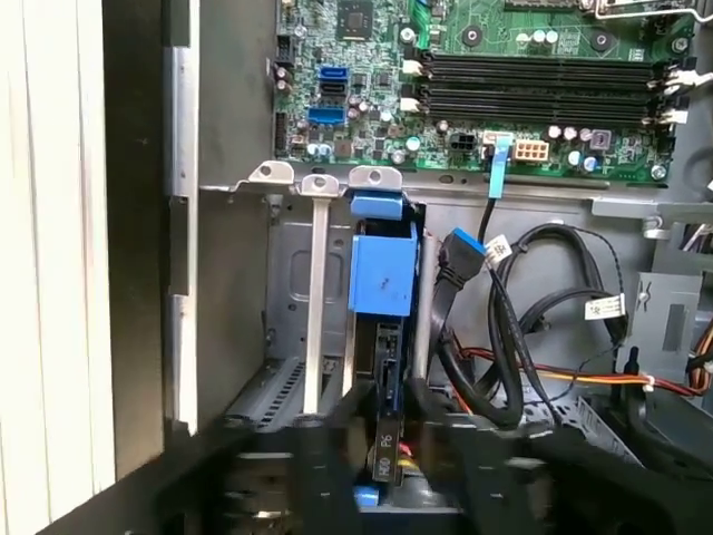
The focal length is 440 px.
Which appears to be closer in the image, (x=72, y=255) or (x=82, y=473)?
(x=72, y=255)

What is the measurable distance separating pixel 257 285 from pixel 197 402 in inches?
5.44

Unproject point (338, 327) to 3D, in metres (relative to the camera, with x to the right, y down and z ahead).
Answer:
(-0.014, 0.039, 0.315)

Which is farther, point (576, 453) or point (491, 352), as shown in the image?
point (491, 352)

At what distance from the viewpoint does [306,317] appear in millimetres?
316

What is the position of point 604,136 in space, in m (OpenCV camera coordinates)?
(0.146, -0.081, 0.258)

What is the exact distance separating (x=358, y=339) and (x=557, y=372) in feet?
0.476

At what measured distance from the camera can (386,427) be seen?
0.508 ft

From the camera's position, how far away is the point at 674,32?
0.251m

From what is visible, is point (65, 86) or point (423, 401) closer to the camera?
point (423, 401)

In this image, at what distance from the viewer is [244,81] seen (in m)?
0.219

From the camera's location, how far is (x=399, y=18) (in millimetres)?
266

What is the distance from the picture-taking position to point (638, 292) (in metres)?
0.234

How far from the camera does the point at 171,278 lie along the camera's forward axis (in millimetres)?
143

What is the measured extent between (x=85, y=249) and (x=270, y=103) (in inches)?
7.13

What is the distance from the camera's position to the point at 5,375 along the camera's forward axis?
35.2cm

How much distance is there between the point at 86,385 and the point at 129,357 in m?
0.250

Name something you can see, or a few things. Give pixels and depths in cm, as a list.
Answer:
- drive cage (292, 279): 31.2 cm
- disk (381, 268): 14.7 cm
- motherboard (501, 78): 26.0 cm
